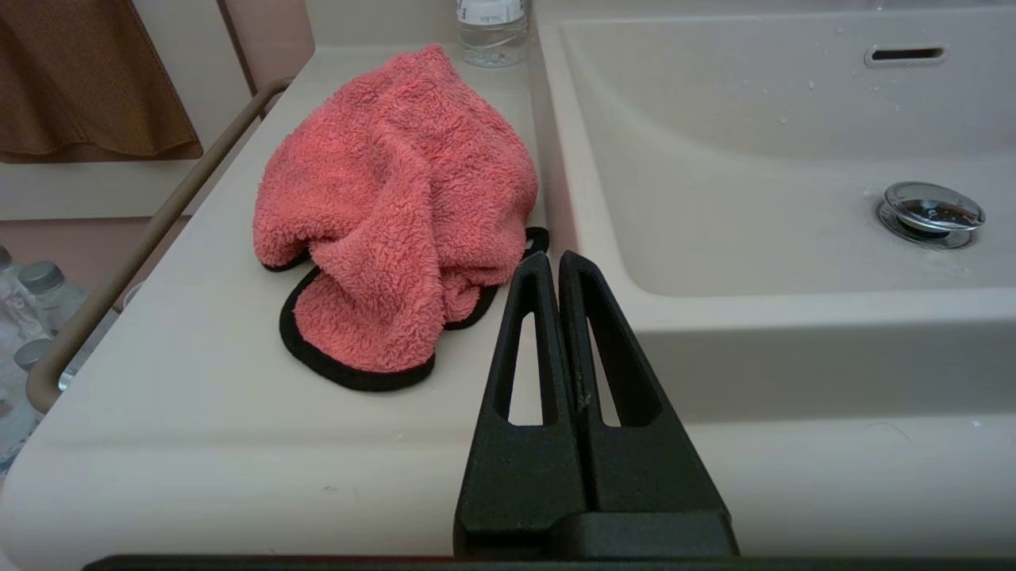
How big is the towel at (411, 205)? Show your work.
Real span ≈ 15.1 cm
Edge pixels: (279, 324), (506, 121)
Apparent span = √((506 - 279)² + (324 - 121)²) = 305 px
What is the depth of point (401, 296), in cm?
20.8
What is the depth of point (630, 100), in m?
0.451
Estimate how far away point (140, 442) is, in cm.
19.9
